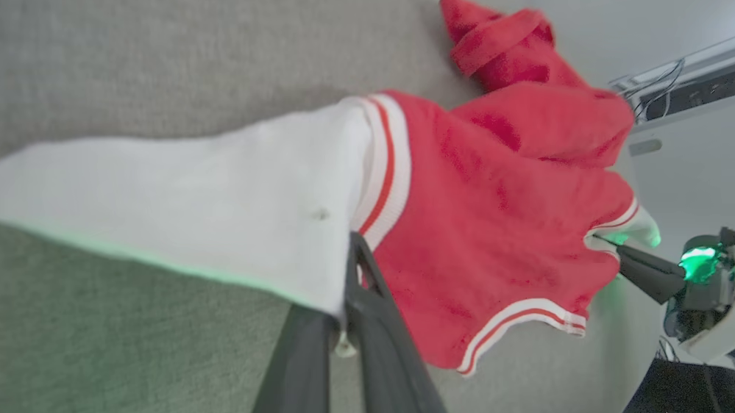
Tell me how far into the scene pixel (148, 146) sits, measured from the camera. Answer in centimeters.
12.2
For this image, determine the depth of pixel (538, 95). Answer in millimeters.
236
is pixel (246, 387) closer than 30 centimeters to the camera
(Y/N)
Y
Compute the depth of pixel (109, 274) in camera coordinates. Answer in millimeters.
116
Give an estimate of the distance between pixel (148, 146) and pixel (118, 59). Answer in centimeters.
4.0
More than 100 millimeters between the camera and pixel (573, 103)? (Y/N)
Y
